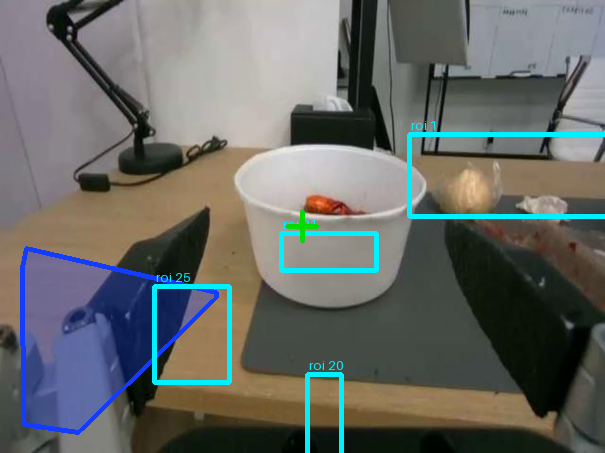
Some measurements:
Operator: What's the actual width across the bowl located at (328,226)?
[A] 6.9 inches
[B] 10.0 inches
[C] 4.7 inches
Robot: A
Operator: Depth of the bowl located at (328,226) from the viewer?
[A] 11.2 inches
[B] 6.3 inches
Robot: A
